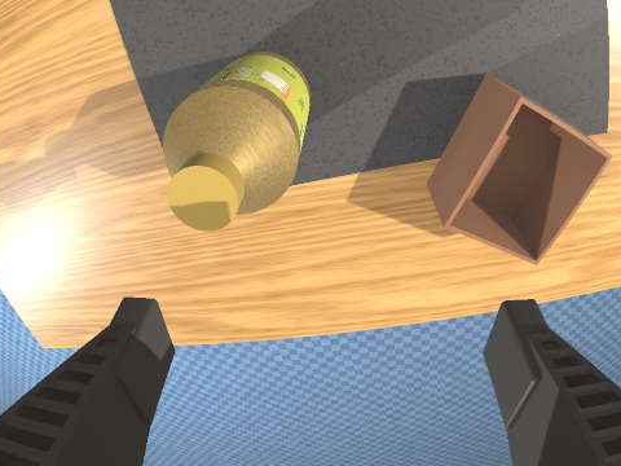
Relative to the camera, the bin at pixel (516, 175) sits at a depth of 30.7 centimeters.
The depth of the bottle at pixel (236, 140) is 17.4 centimeters.
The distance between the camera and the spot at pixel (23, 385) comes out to 204.9 centimeters.
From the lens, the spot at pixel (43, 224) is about 36.7 centimeters away.
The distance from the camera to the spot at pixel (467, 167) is 25.8 centimeters.
